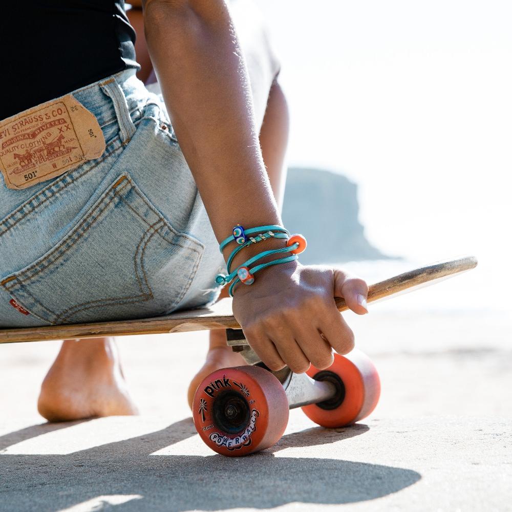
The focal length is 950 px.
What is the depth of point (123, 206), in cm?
72.3
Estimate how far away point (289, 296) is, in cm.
64.3
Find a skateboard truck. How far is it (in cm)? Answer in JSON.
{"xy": [289, 379], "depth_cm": 76.6}
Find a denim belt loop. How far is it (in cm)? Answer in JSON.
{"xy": [120, 108], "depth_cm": 73.0}
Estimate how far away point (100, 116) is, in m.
0.727
